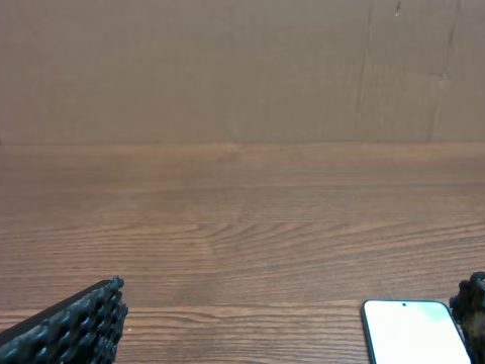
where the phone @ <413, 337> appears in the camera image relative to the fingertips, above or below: below
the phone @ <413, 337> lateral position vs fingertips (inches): 4.3 to the right
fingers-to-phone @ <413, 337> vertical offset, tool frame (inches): 6.2 down
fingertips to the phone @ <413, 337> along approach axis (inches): 4.4
